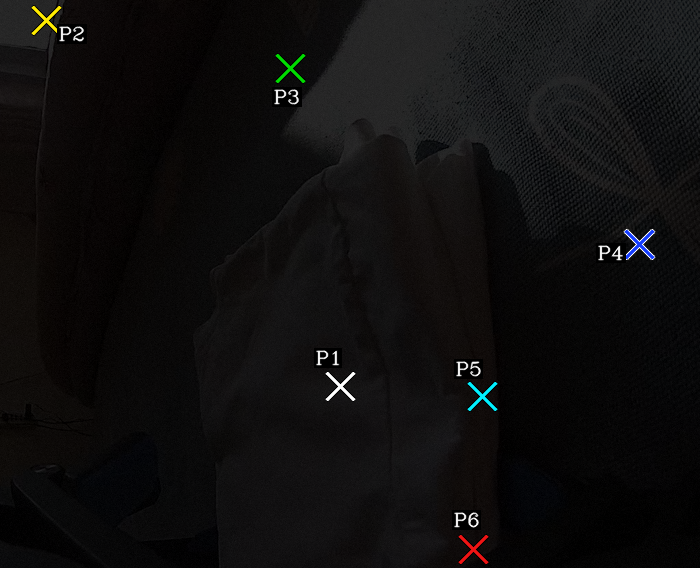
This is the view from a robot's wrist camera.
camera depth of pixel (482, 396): 119 millimeters
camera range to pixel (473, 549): 102 millimeters
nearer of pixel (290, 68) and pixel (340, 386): Pixel (340, 386)
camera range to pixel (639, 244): 104 millimeters
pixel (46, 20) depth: 1886 millimeters
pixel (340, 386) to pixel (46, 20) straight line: 2610 millimeters
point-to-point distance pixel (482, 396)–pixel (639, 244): 53 millimeters
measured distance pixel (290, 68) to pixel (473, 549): 296 millimeters
